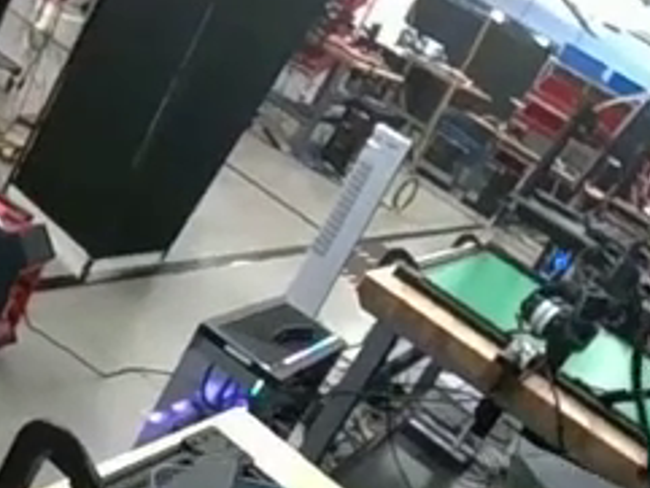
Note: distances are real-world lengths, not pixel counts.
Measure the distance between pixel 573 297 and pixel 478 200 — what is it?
3.371 m

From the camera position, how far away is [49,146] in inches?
130.70

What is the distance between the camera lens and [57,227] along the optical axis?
3.360 m

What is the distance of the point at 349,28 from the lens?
5527 millimetres

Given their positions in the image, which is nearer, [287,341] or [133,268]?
[287,341]

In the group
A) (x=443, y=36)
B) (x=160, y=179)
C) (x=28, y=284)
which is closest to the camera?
(x=28, y=284)

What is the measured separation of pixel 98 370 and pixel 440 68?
317.8 cm

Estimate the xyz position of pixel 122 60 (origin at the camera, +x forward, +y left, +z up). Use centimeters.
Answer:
(315.2, 71.5, 63.8)

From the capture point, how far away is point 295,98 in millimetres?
5716

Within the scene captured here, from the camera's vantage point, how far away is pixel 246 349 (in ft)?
6.587

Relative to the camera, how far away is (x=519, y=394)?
5.873 ft

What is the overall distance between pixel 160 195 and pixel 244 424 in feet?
8.148

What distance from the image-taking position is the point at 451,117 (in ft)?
17.245

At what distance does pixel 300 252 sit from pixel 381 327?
9.445 ft

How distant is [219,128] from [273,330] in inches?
54.13

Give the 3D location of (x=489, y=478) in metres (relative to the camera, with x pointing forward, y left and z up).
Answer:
(2.898, -0.556, -0.794)

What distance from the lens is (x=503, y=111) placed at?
523.6 centimetres

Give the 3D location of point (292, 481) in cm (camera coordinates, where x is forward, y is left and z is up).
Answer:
(91.6, 3.5, -25.5)

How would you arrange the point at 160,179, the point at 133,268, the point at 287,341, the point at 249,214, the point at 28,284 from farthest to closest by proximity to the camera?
the point at 249,214, the point at 133,268, the point at 160,179, the point at 28,284, the point at 287,341

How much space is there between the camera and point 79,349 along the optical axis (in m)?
2.764

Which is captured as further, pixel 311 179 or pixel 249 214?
pixel 311 179

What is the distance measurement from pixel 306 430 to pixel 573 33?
382.9 cm

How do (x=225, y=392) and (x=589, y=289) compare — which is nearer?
(x=589, y=289)
